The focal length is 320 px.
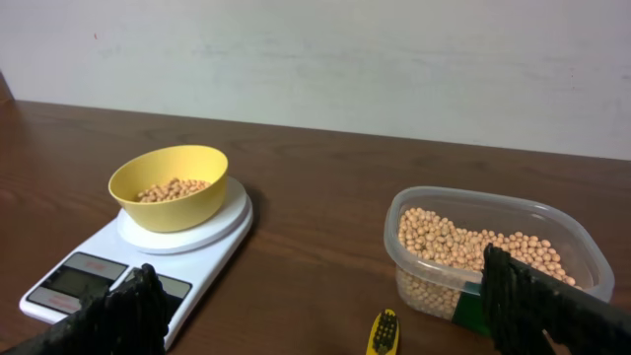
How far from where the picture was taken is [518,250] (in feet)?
0.95

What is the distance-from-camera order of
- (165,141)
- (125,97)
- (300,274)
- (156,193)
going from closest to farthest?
(300,274)
(156,193)
(165,141)
(125,97)

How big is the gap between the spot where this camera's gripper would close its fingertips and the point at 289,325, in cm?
20.5

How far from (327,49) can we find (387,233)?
15.98 inches

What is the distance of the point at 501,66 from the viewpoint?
504 millimetres

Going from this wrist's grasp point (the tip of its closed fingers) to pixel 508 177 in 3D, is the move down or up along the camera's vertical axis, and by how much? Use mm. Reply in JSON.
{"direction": "up", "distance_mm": 32}

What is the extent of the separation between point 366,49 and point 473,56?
173 millimetres

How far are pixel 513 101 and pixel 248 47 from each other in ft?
1.56

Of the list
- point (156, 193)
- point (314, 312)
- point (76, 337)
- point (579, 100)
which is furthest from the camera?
point (579, 100)

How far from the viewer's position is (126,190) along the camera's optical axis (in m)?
0.34

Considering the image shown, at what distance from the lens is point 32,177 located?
499mm

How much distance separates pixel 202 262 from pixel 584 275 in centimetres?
32.1

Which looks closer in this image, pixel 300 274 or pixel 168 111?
pixel 300 274

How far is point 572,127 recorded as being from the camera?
0.52 metres

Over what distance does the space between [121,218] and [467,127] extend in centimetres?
54.6

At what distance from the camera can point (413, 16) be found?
0.51 meters

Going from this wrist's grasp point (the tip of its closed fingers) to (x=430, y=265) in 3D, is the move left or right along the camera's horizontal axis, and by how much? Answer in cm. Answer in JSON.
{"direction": "right", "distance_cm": 8.7}

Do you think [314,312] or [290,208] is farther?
[290,208]

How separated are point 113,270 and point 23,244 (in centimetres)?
15.9

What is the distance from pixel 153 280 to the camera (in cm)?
8.8

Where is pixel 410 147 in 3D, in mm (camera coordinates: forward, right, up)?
(573, 176, 51)

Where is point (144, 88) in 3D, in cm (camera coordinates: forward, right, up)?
(71.9, -38.0, 19.8)

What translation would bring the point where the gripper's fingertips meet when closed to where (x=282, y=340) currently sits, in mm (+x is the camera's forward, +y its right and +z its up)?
(170, -25, -102)

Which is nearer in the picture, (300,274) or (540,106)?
(300,274)

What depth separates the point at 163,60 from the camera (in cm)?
67.2

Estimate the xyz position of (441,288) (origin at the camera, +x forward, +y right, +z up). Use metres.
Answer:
(0.246, 0.099, -0.087)

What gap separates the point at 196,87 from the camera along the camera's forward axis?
2.231 ft
